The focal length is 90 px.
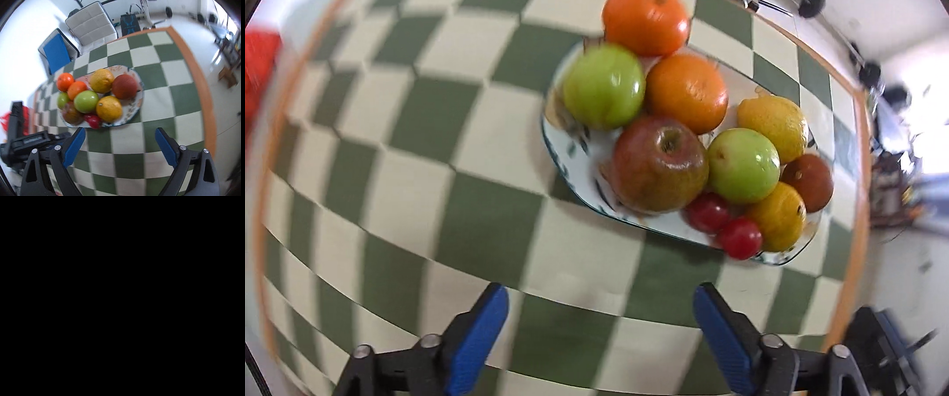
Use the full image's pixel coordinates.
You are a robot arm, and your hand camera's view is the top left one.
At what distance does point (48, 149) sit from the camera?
10.6 centimetres

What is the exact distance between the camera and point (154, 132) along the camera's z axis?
18.8 centimetres

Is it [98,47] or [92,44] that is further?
[92,44]

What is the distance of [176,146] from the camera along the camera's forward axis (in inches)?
2.71

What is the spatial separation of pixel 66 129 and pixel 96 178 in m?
0.19

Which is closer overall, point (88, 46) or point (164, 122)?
point (164, 122)

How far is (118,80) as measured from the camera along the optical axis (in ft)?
0.60

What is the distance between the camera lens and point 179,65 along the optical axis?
7.84 inches

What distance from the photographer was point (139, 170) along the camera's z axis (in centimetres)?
17.4

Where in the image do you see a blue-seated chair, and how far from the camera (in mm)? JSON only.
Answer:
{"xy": [56, 52], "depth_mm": 686}

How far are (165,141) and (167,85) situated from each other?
0.16 m

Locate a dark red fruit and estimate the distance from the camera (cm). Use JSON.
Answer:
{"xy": [124, 87], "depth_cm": 17.5}

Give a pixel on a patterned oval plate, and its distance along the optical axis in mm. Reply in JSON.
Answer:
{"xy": [134, 105], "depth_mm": 201}

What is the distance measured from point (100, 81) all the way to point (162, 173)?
0.26 m

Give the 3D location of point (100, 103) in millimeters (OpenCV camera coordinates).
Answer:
(-36, 2, 173)

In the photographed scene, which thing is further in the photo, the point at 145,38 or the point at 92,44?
the point at 92,44

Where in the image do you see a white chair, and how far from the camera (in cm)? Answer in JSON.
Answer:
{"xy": [92, 24], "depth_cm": 61.9}

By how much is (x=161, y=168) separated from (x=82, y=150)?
22.0 centimetres

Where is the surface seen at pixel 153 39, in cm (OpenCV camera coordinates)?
(11.4, -20.9, 24.3)

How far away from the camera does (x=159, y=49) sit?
22.9 cm

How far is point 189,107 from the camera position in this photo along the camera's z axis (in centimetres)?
17.1
